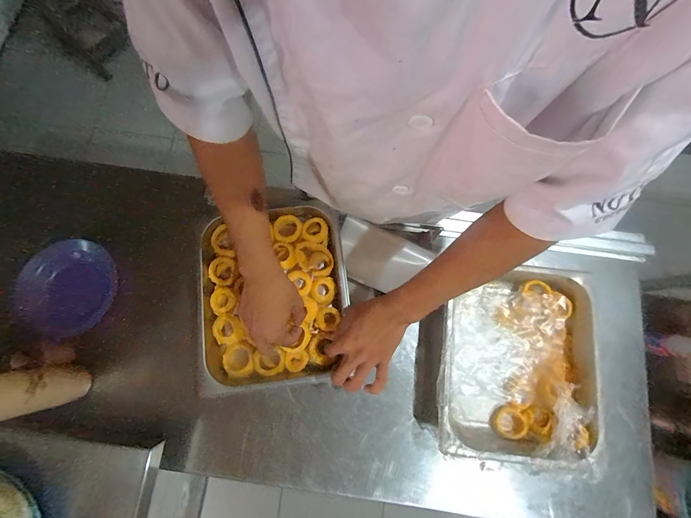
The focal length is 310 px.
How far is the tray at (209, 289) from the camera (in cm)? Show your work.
Endpoints: (274, 208), (274, 385)
Actual span ≈ 32.1 cm
Span in pixels = 385 − 208 = 177 px
Depth = focal length × actual span ÷ span in pixels = 310 × 32.1 ÷ 177 = 56.2 cm
